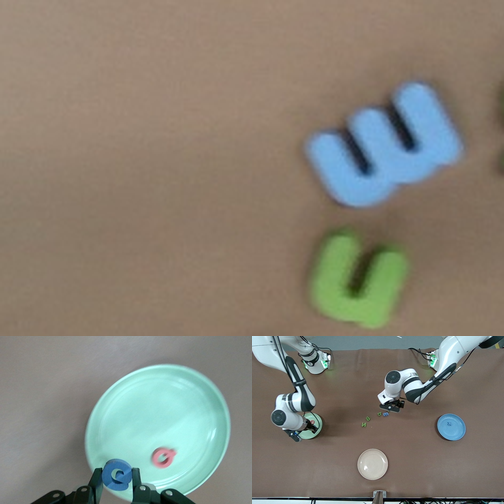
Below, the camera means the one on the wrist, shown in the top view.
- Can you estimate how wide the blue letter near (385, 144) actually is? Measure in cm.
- About 2.4cm.
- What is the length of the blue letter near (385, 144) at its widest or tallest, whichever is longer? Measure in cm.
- About 3.9cm, I think.
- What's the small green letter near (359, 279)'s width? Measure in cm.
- That'd be about 2.6cm.
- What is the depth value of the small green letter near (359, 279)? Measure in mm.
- Close to 240mm.
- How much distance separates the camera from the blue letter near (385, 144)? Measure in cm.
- I'd say 22.5cm.
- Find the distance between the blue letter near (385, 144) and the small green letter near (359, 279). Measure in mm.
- About 43mm, straight-line.
